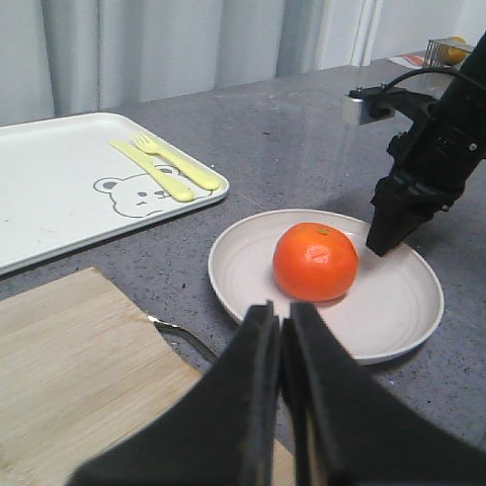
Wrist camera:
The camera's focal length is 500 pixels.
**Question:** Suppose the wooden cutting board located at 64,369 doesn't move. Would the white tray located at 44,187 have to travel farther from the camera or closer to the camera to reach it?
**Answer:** closer

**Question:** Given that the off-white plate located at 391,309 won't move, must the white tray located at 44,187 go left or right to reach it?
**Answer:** right

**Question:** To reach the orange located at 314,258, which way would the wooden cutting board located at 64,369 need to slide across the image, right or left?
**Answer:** right

